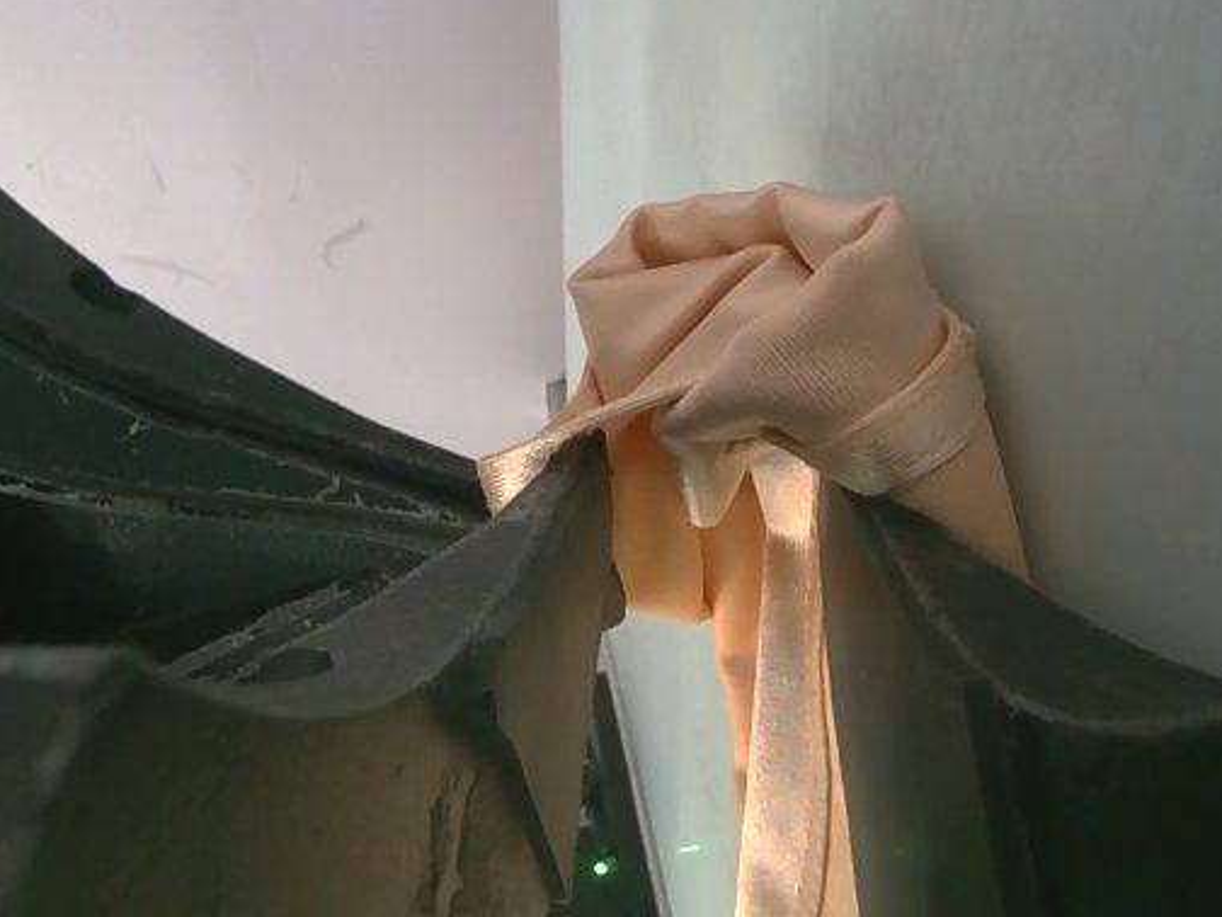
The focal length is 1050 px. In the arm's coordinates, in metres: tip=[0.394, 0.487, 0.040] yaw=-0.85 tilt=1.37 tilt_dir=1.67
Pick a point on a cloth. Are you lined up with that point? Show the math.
Cloth: pixel (781, 372)
Going straight down, the gripper lands at: (712, 453)
Gap right in the image ≈ 0.032 m
Gap up in the image ≈ 0.023 m
Image right, in the arm's axes = (cos(yaw), sin(yaw)) = (cos(-0.85), sin(-0.85)) = (0.660, -0.751)
Image up, in the arm's axes = (-sin(yaw), cos(yaw)) = (0.751, 0.660)
Move = gap right * image right + gap up * image up = 0.032 * (0.660, -0.751) + 0.023 * (0.751, 0.660) = (0.038, -0.009) m
Target = tip + move = (0.394, 0.487) + (0.038, -0.009) = (0.432, 0.478) m
Distance to move = sqrt(0.038^2 + (-0.009)^2) = 0.039 m
Lined up (within 0.02 m)? 0.039 >= 0.02, so no
